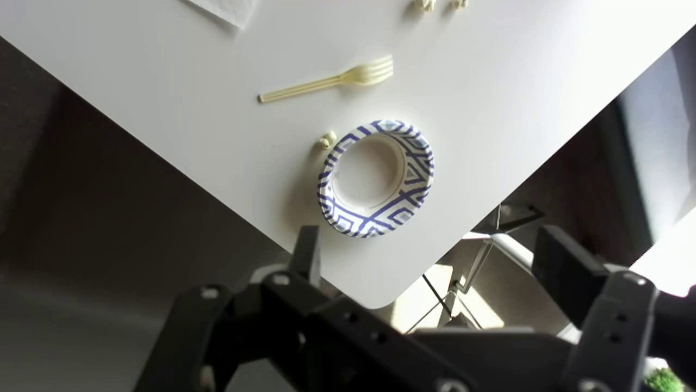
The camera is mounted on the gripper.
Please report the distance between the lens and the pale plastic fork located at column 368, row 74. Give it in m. From the lens, the pale plastic fork located at column 368, row 74 is about 0.428 m away.
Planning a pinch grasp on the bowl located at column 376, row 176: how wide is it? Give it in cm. To fit around the bowl located at column 376, row 176, the fingers should spread 14.9 cm.
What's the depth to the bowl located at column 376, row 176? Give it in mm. The camera is separated from the bowl located at column 376, row 176 by 505 mm.
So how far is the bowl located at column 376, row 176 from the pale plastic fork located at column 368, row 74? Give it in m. The 3D distance between the bowl located at column 376, row 176 and the pale plastic fork located at column 368, row 74 comes to 0.130 m.
